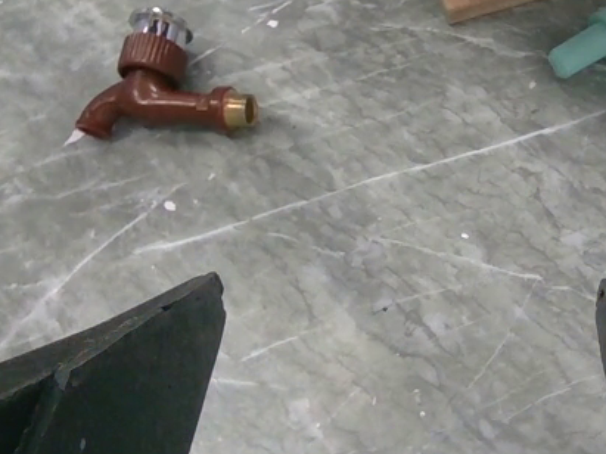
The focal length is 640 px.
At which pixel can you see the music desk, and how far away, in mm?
no music desk in view
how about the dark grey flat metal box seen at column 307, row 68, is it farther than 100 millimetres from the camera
not in view
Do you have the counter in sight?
yes
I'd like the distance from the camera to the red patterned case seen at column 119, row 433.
can't see any red patterned case
